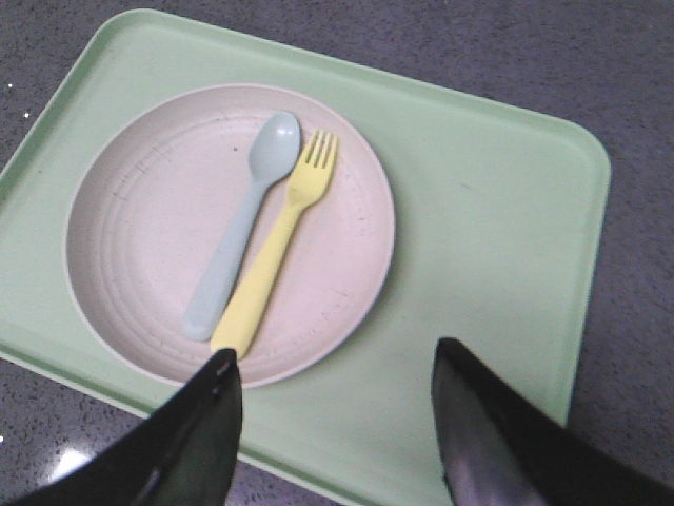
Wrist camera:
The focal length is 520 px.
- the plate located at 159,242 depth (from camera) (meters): 0.33
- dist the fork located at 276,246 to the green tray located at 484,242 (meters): 0.13
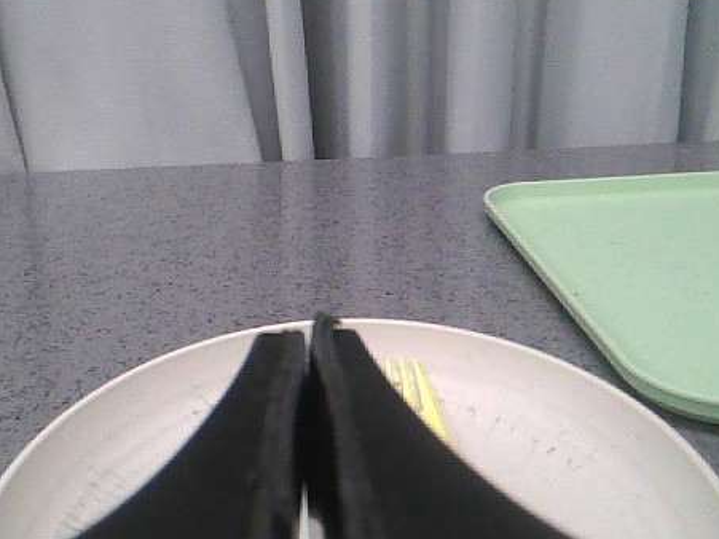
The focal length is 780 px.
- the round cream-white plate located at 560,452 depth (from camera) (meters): 0.27
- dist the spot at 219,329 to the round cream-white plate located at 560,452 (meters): 0.17
